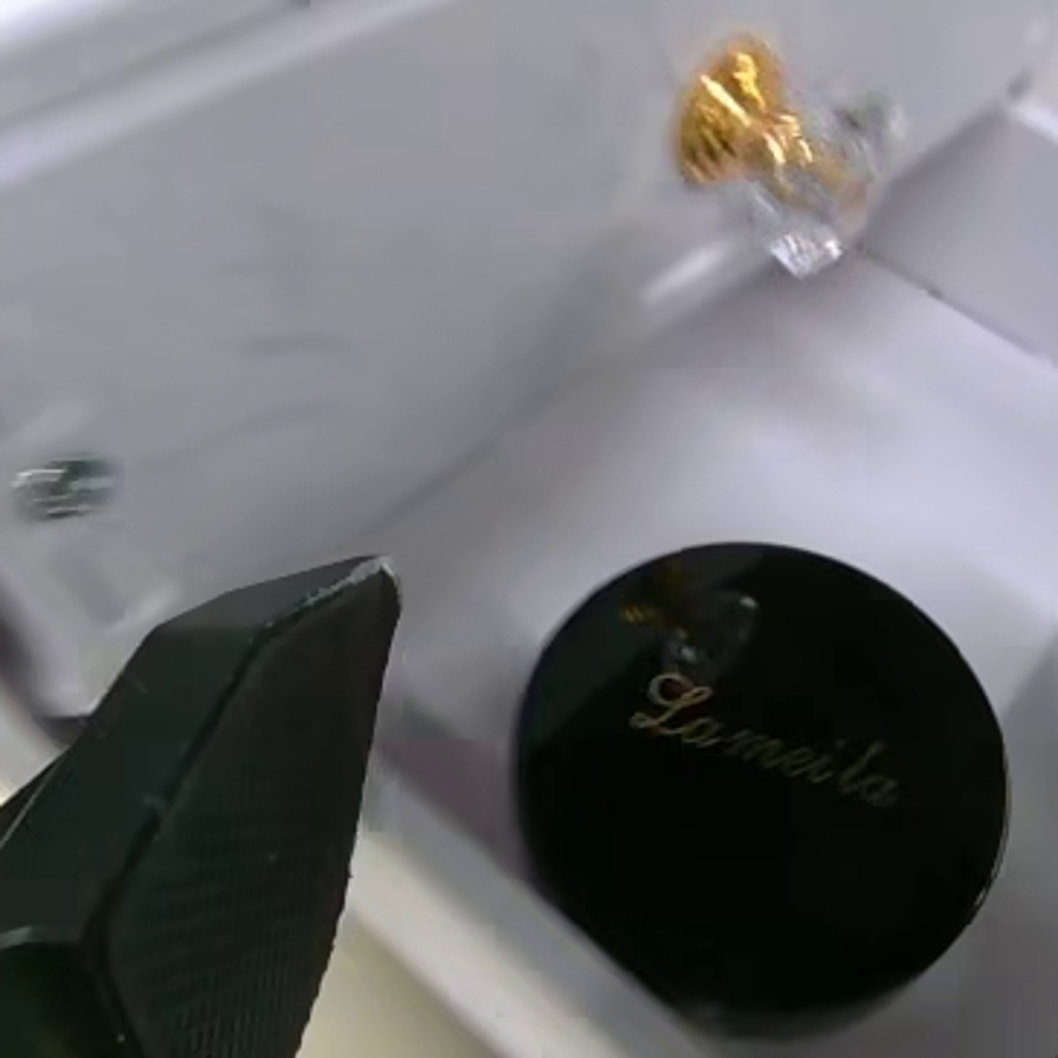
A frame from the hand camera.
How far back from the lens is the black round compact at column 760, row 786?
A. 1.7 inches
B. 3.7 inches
B
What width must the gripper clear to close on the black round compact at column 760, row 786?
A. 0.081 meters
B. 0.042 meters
B
